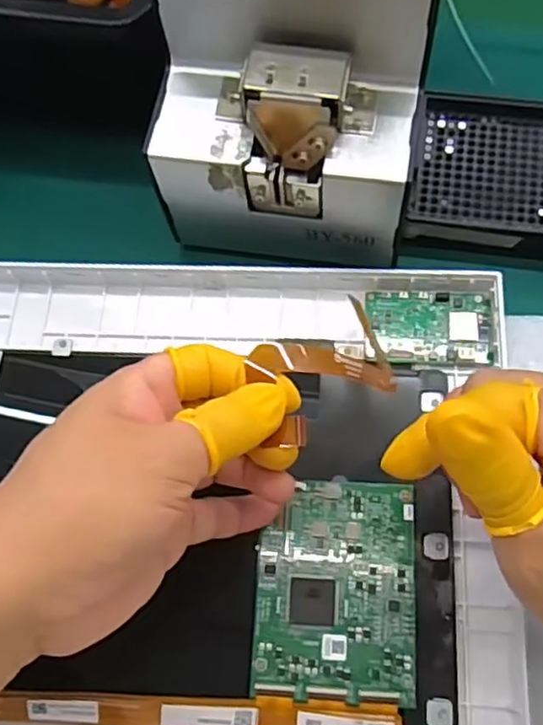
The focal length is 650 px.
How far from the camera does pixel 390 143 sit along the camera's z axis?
30.6 centimetres

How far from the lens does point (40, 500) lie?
0.193 metres

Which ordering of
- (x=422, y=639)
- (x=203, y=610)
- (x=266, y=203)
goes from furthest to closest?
1. (x=203, y=610)
2. (x=266, y=203)
3. (x=422, y=639)

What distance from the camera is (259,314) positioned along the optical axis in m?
0.353

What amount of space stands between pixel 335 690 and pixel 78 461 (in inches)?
6.11

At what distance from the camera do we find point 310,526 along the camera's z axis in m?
0.297

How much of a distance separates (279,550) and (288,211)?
0.543 feet

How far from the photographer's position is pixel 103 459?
0.202m

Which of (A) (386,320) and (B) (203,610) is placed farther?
(B) (203,610)

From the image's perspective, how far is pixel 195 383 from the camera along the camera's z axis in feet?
0.842

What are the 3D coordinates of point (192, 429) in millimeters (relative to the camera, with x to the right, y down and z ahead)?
(-27, 23, 222)

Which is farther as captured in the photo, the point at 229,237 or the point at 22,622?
the point at 229,237

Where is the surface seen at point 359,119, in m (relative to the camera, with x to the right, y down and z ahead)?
(0.041, -0.111, 0.307)

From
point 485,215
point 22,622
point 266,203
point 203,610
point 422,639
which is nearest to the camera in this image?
point 22,622

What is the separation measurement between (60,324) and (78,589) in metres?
0.197

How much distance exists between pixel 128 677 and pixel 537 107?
412 mm

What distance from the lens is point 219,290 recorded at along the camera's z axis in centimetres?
35.7

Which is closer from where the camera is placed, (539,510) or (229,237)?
(539,510)

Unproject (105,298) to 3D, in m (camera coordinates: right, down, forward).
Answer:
(-0.090, -0.034, 0.363)

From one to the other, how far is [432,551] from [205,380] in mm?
132

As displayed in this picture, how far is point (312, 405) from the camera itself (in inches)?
12.88

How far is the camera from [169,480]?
0.210 meters

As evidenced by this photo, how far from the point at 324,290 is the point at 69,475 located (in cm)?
19.3
